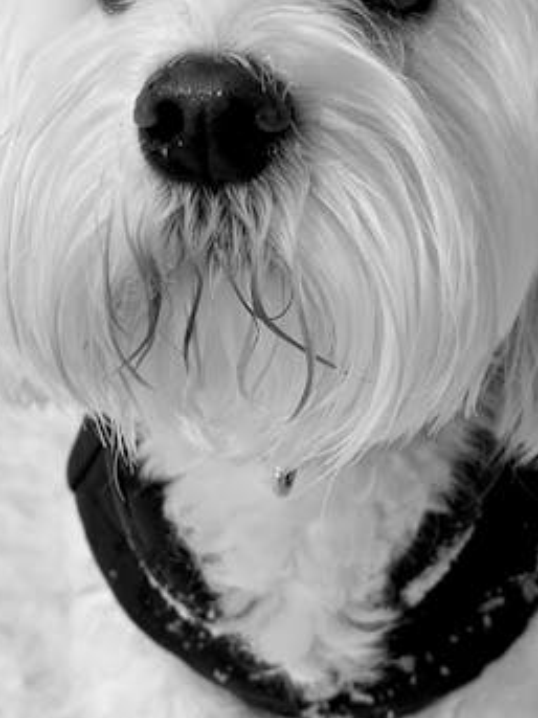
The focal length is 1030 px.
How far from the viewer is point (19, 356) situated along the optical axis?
4.13 ft

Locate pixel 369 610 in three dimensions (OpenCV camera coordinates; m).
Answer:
(0.14, 0.35, 1.45)

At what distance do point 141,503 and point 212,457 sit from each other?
0.14m

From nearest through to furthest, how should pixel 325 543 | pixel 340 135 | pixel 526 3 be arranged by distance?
pixel 340 135
pixel 526 3
pixel 325 543

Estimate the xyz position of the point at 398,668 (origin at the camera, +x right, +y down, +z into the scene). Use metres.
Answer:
(0.18, 0.43, 1.45)

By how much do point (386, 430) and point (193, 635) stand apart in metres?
0.48

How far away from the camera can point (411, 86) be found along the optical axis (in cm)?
114

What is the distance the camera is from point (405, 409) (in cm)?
121

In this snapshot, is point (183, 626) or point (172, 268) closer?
point (172, 268)

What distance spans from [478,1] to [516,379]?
495mm

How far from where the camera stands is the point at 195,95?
0.95 m

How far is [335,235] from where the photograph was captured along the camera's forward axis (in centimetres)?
102

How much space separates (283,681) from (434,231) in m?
0.75

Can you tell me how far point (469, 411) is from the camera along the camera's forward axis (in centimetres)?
137

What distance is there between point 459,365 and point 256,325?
24 centimetres

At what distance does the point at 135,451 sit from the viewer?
156 centimetres

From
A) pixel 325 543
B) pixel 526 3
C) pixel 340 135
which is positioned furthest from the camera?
pixel 325 543

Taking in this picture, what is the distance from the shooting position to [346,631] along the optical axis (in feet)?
4.78

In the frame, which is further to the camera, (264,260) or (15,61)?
(15,61)

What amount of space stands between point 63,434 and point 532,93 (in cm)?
183

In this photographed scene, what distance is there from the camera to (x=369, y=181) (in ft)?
3.31

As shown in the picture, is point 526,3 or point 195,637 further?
point 195,637

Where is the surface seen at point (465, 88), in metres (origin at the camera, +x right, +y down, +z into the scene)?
(0.23, -0.32, 1.19)
